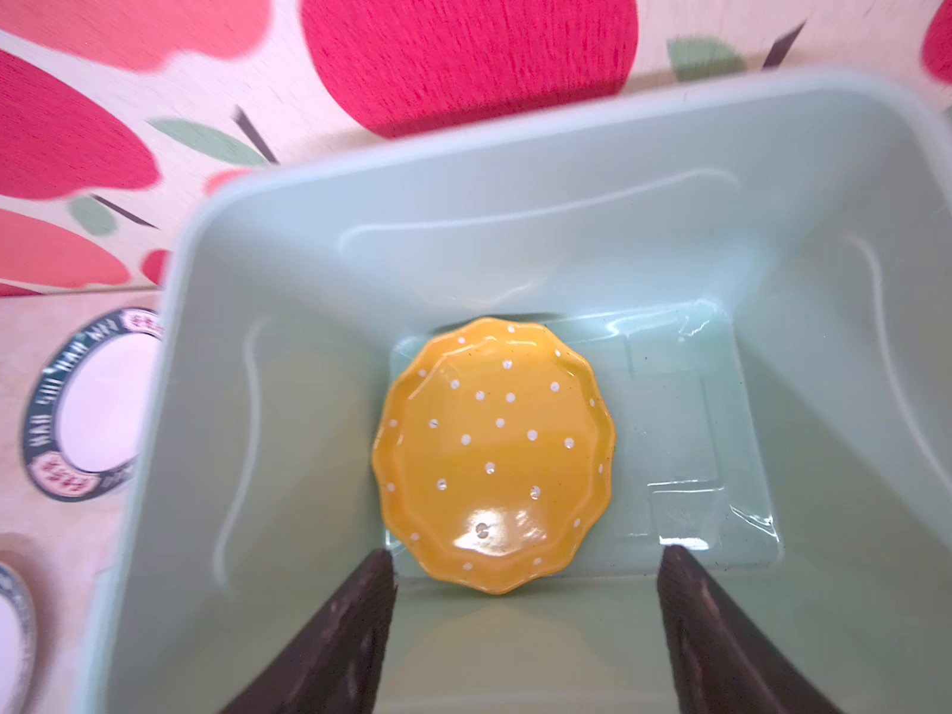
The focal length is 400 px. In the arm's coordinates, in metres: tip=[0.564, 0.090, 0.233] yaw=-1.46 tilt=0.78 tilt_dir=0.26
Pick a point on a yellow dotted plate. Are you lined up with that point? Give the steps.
Yellow dotted plate: pixel (491, 457)
Going straight down, the gripper lands at: (562, 503)
Gap right in the image ≈ -0.056 m
Gap up in the image ≈ 0.032 m
Image right, in the arm's axes = (cos(yaw), sin(yaw)) = (cos(-1.46), sin(-1.46)) = (0.111, -0.994)
Image up, in the arm's axes = (-sin(yaw), cos(yaw)) = (0.994, 0.111)
Move = gap right * image right + gap up * image up = -0.056 * (0.111, -0.994) + 0.032 * (0.994, 0.111) = (0.026, 0.059) m
Goal = tip + move = (0.564, 0.090) + (0.026, 0.059) = (0.590, 0.149) m
Distance to move = sqrt(0.026^2 + 0.059^2) = 0.064 m
Lined up (within 0.02 m)? 0.064 >= 0.02, so no
